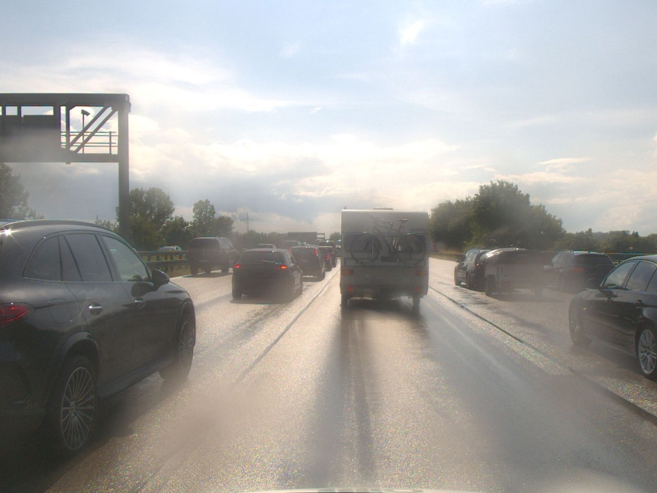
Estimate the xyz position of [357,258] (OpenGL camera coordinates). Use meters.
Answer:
(0.68, -0.27, -15.83)

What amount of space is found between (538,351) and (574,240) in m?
63.4

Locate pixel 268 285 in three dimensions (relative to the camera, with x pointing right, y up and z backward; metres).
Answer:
(-1.62, -1.01, -17.99)

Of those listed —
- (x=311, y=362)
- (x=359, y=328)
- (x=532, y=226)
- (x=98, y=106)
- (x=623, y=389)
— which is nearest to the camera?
(x=623, y=389)

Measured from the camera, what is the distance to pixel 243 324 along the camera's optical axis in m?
12.9

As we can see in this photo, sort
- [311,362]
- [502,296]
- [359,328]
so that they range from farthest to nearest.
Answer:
[502,296], [359,328], [311,362]

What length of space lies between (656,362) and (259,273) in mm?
11850

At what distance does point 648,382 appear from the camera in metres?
7.61

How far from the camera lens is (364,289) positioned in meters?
15.9

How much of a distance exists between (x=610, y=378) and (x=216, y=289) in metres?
17.0

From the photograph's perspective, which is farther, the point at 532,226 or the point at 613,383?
the point at 532,226

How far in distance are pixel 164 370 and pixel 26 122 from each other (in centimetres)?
2818

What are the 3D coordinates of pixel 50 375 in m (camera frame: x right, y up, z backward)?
(-1.74, -0.77, -4.19)

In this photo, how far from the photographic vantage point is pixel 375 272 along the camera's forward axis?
15.8m

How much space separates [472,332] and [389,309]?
14.4 feet

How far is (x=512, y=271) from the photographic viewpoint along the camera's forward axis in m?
20.1

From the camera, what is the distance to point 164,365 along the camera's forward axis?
6647 millimetres

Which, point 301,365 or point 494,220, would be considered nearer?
point 301,365

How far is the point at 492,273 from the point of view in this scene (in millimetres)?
21611

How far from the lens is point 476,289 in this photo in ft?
77.2

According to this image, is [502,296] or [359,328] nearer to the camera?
[359,328]

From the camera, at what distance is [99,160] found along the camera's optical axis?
29995 mm

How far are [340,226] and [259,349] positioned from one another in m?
6.49
